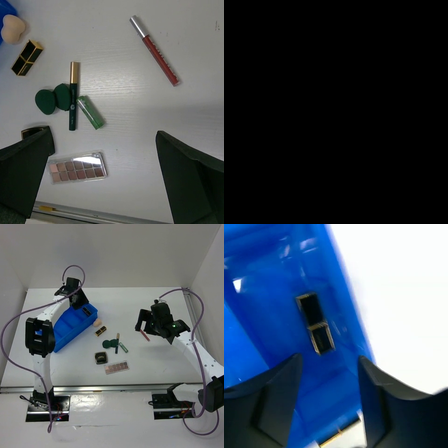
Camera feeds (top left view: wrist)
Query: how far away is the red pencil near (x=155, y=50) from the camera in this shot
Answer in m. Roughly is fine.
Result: 0.29 m
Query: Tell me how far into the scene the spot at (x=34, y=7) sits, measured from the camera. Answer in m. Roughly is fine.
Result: 0.36 m
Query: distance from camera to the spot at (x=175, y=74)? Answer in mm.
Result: 295 mm
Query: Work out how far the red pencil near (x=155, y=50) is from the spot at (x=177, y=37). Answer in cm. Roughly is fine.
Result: 4 cm
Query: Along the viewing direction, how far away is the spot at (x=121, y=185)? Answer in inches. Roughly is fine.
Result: 14 in
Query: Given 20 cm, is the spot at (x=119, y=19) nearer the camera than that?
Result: no
